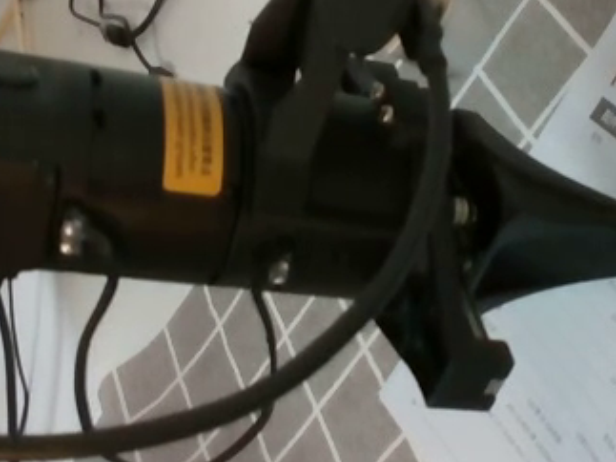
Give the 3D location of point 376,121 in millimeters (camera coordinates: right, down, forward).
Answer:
(19, -31, 324)

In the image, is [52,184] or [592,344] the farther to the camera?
[592,344]

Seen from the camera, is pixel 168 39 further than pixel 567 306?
Yes

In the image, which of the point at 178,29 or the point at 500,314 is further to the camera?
the point at 178,29

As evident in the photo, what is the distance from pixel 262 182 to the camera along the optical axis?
0.30m

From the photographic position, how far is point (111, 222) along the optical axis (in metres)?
0.30

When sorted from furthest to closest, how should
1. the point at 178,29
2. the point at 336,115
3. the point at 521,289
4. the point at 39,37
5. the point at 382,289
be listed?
the point at 39,37
the point at 178,29
the point at 521,289
the point at 336,115
the point at 382,289

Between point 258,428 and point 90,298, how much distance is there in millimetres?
217

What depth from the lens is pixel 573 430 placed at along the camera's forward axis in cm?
39.0

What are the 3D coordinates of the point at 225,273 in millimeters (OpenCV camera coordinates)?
(-22, 12, 317)

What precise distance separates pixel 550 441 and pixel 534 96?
142 mm

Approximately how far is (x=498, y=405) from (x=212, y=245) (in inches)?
6.22

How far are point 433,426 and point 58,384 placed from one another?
0.34 m

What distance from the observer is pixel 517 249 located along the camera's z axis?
1.176ft

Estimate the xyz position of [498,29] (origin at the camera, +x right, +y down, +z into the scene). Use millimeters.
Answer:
(81, -85, 487)

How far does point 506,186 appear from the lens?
34.0 centimetres

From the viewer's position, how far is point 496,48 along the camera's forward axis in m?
0.48

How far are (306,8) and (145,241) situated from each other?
0.07 metres

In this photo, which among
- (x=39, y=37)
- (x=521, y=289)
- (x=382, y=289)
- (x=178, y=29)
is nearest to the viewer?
(x=382, y=289)

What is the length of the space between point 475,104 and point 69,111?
23.4 cm

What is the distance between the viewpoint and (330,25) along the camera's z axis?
296 millimetres

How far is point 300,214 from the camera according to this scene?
0.31 metres

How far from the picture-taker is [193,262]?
0.31m
